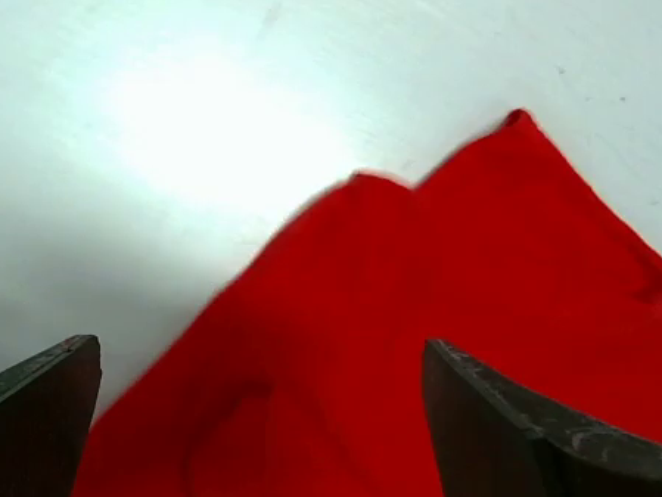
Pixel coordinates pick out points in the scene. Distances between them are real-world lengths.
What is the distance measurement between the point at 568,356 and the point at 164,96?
220 millimetres

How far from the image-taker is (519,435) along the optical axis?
0.290 feet

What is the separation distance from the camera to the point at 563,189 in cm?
27.9

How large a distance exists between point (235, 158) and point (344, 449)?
13.4cm

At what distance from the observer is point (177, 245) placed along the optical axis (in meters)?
0.226

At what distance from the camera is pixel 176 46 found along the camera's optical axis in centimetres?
22.0

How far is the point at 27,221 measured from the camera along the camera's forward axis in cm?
20.6

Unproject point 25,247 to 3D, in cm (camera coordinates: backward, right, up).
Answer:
(-20.7, -11.4, 0.1)

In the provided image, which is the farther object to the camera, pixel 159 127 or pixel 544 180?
pixel 544 180

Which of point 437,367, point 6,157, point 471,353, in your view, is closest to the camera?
point 437,367

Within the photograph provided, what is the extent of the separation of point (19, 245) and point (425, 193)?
16.6cm

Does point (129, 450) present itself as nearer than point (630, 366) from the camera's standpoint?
Yes

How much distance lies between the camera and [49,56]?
0.671 feet

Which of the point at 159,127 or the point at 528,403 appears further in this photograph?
the point at 159,127

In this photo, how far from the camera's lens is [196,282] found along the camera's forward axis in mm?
230

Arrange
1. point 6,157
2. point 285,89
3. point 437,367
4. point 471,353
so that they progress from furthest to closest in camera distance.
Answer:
1. point 471,353
2. point 285,89
3. point 6,157
4. point 437,367

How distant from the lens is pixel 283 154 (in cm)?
23.7

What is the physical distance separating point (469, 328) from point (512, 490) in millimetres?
184

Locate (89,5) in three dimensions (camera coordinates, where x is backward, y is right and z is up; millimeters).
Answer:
(-208, -88, 89)

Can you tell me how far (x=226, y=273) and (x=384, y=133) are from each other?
89mm

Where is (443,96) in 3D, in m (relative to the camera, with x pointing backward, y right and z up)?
(-0.259, 0.048, 0.065)

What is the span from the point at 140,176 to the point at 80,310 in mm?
57

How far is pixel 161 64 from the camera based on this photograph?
21.8 cm
